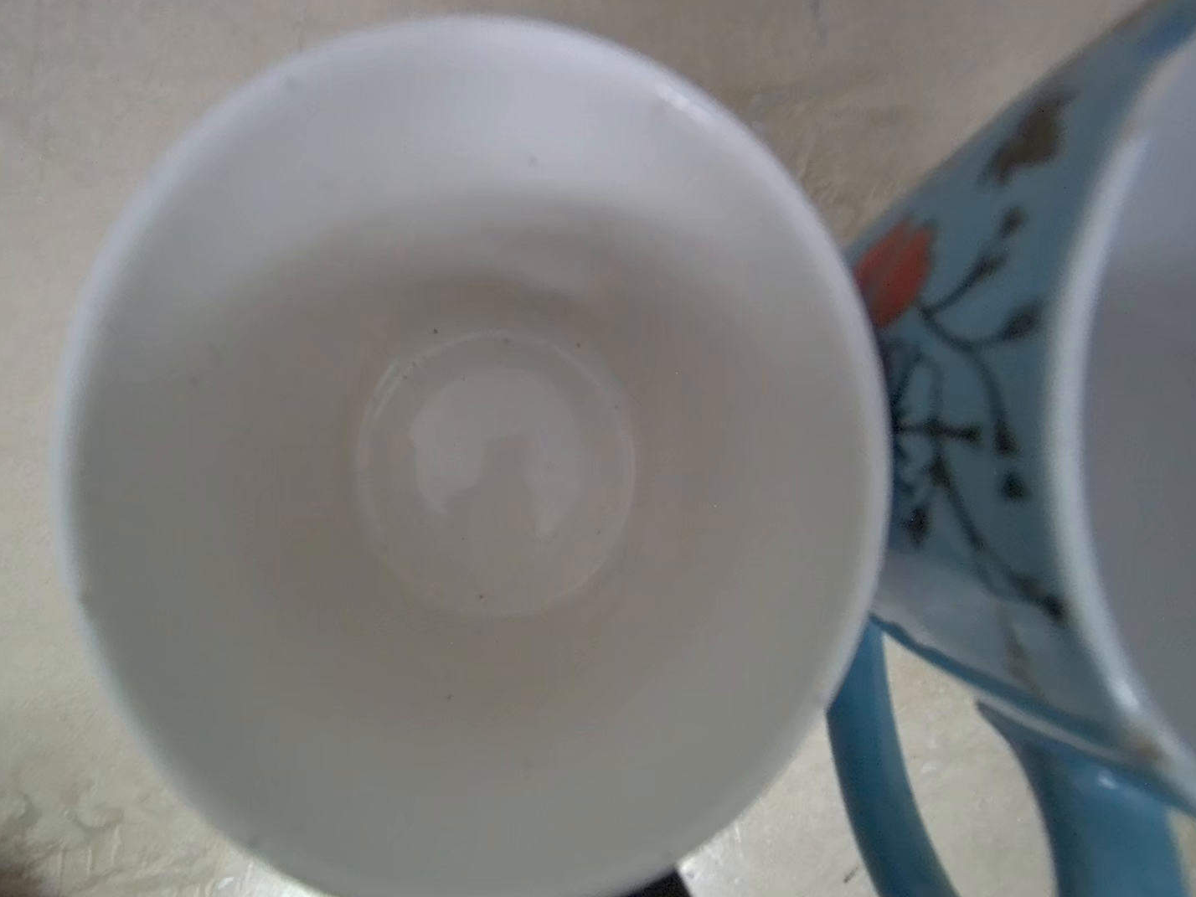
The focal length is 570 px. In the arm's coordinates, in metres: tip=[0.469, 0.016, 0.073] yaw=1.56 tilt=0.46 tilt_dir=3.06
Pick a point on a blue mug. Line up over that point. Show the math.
Blue mug: at (979, 411)
Going straight down, the gripper lands at: (532, 811)
Gap right in the image ~ 0.037 m
Gap up in the image ~ 0.057 m
Image right, in the arm's axes = (cos(yaw), sin(yaw)) = (cos(1.56), sin(1.56)) = (0.011, 1.000)
Image up, in the arm's axes = (-sin(yaw), cos(yaw)) = (-1.000, 0.011)
Move = gap right * image right + gap up * image up = 0.037 * (0.011, 1.000) + 0.057 * (-1.000, 0.011) = (-0.057, 0.038) m
Goal = tip + move = (0.469, 0.016) + (-0.057, 0.038) = (0.412, 0.054) m
Distance to move = sqrt((-0.057)**2 + 0.038**2) = 0.069 m
Lined up before moving (within 0.02 m)? 0.069 >= 0.02, so no
